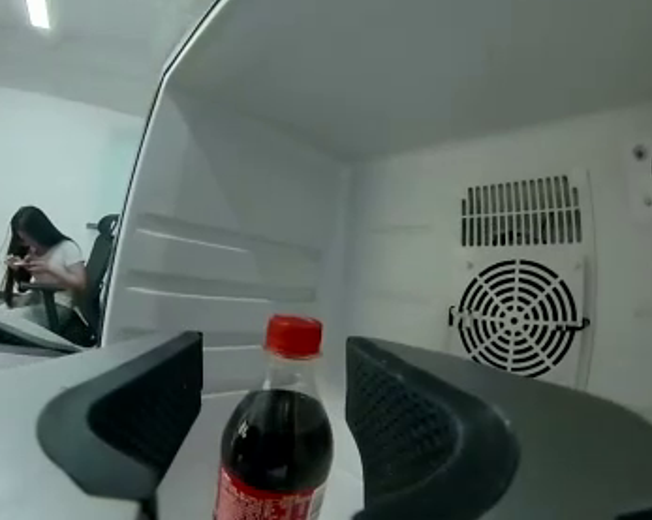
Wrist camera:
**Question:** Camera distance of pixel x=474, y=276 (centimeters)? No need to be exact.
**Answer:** 22

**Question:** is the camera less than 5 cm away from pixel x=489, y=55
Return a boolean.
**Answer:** false

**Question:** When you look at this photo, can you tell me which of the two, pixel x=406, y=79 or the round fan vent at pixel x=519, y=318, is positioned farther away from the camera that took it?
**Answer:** round fan vent at pixel x=519, y=318

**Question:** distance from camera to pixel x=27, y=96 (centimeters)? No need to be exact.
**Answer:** 181

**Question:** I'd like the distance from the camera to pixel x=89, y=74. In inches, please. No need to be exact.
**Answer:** 88

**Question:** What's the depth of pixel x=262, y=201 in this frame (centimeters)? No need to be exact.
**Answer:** 23

